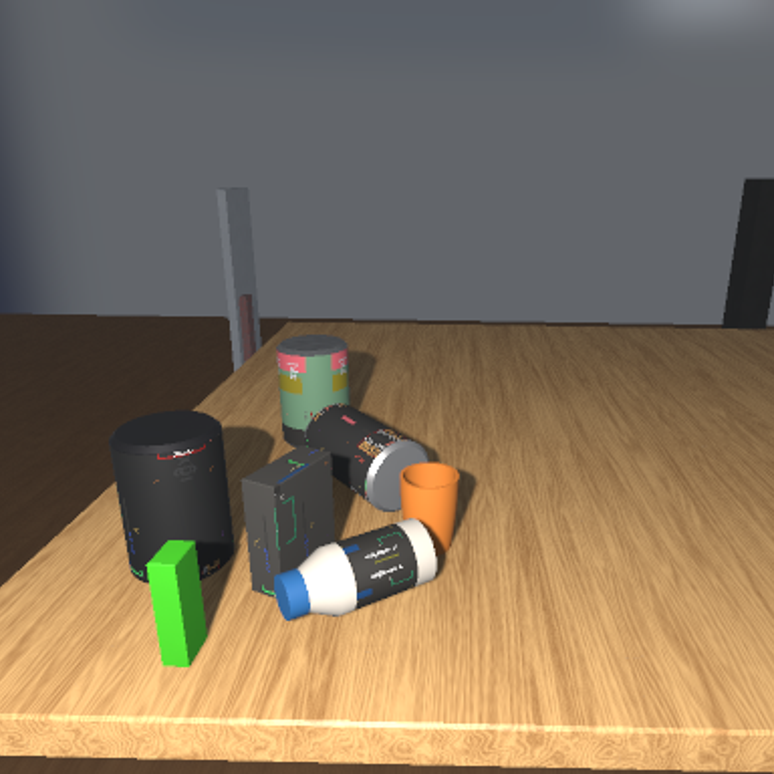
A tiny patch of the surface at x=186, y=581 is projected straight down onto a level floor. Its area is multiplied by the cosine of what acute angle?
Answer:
about 89 degrees
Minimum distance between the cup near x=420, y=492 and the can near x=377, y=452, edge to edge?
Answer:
about 3.1cm
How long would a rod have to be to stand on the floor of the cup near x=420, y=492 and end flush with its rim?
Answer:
about 5.6cm
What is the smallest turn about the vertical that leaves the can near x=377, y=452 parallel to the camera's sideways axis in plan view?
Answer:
about 57 degrees
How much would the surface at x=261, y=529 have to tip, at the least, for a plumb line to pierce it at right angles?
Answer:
about 90 degrees
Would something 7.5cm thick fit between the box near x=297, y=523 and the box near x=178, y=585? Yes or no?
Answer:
no
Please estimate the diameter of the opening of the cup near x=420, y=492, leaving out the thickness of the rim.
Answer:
about 4.1cm
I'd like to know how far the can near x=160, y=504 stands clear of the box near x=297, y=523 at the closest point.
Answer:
about 3.5cm
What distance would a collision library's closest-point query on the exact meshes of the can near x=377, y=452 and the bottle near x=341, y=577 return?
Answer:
about 6.4cm
